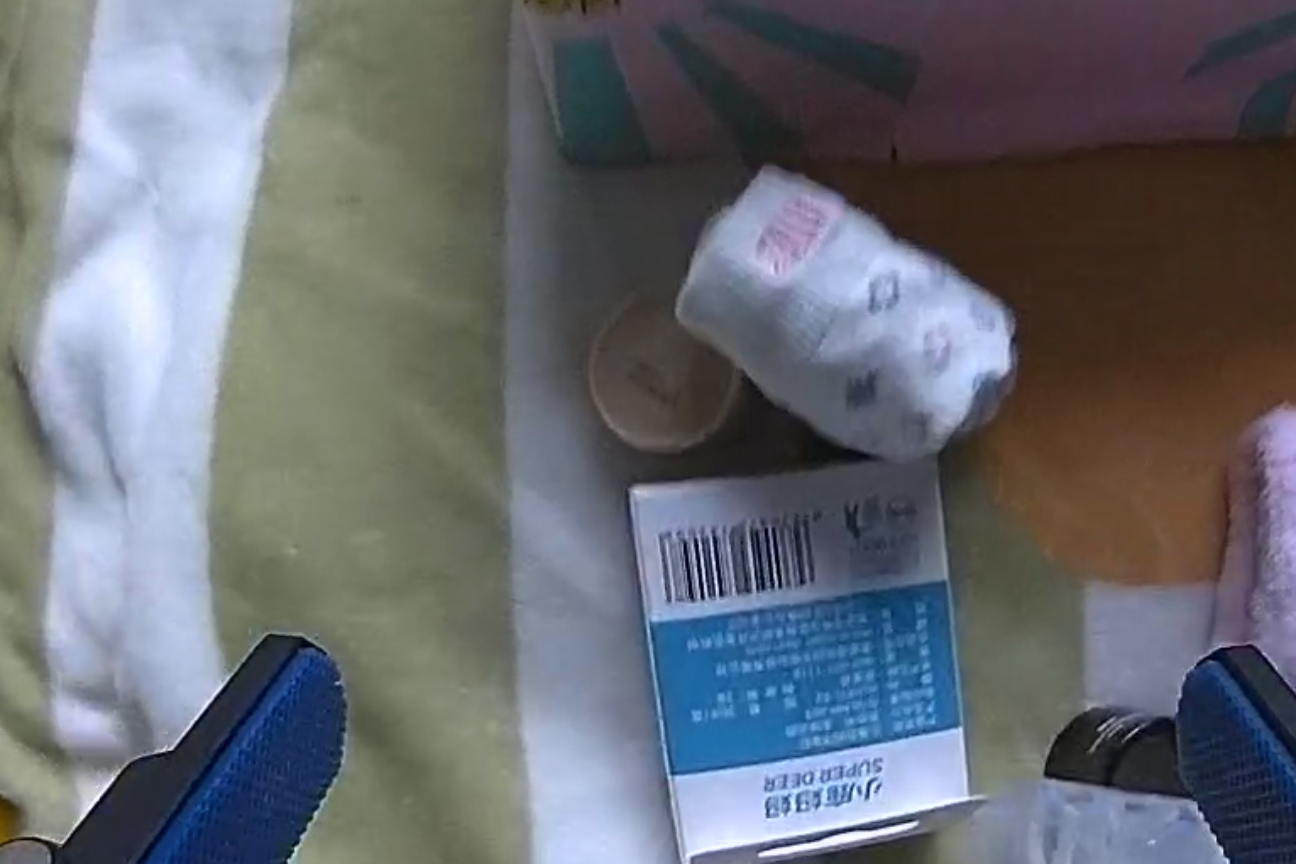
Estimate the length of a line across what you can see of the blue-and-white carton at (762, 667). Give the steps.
Physical span ≈ 6.5 cm
Endpoints: (652, 682), (957, 643)
Span in pixels = √((957 − 652)² + (682 − 643)²) = 307 px
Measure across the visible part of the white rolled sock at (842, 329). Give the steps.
Physical span ≈ 4.1 cm
Endpoints: (787, 413), (903, 240)
Span in pixels = √((903 − 787)² + (413 − 240)²) = 208 px
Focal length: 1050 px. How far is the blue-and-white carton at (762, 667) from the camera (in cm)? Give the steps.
Distance = focal length × physical span / span in pixels = 1050 × 6.5 / 307 = 22.2 cm
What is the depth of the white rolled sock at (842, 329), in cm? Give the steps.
Distance = focal length × physical span / span in pixels = 1050 × 4.1 / 208 = 20.7 cm
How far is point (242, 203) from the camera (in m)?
0.252
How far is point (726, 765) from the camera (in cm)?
20.6
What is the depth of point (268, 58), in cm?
27.2
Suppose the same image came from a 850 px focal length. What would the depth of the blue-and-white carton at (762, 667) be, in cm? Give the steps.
Distance = focal length × physical span / span in pixels = 850 × 6.5 / 307 = 18.0 cm
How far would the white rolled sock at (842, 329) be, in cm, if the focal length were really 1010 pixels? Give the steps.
Distance = focal length × physical span / span in pixels = 1010 × 4.1 / 208 = 19.9 cm
